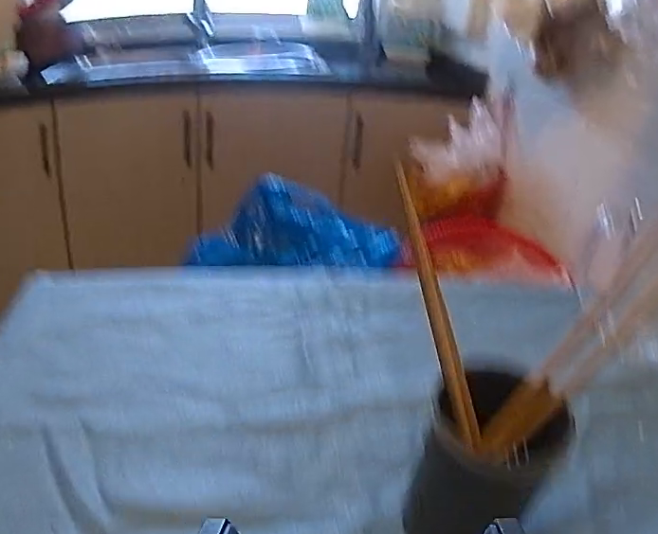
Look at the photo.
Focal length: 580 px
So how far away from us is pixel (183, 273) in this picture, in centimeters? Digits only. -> 59.8
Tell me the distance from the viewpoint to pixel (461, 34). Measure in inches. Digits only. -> 60.8
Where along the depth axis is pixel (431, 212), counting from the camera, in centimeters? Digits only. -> 132.5
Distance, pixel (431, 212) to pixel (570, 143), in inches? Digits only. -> 15.0
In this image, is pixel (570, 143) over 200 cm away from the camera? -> no
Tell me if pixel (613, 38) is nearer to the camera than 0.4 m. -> no
